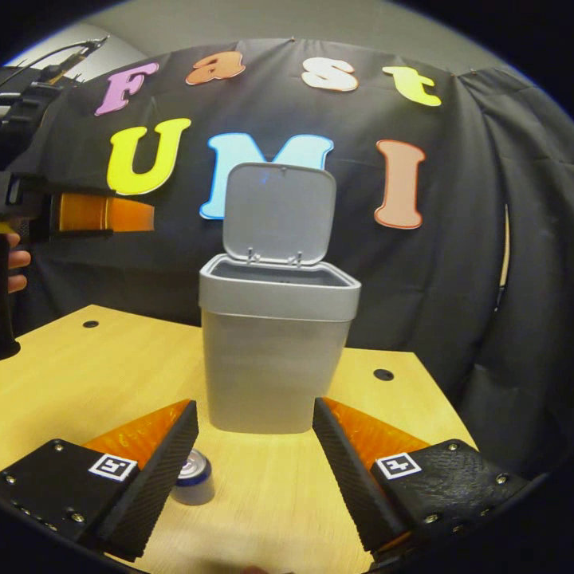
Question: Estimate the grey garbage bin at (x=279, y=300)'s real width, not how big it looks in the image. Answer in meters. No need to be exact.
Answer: About 0.18m across.

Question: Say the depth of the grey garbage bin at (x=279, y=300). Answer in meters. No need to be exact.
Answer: Roughly 0.27m from the viewpoint.

